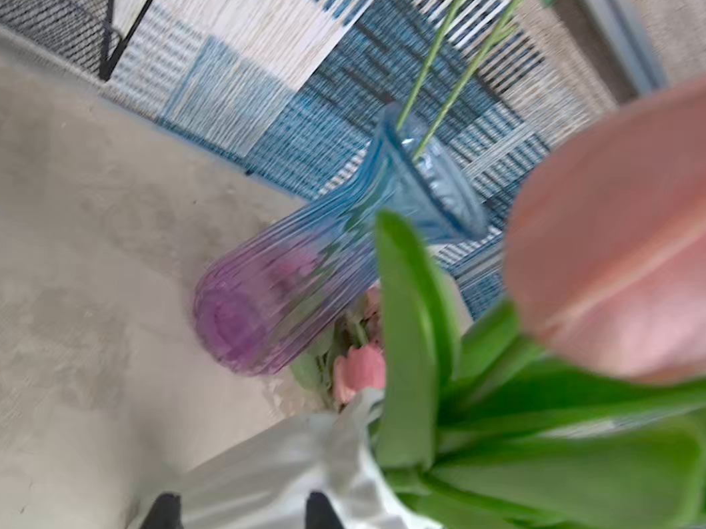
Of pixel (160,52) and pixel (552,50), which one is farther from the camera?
Pixel (552,50).

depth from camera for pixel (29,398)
23.5 centimeters.

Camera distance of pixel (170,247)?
39.1 centimeters.

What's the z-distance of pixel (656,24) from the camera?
64.7 centimeters.

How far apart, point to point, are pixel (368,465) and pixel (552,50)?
61.9 centimeters.

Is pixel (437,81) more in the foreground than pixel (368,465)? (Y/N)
N.

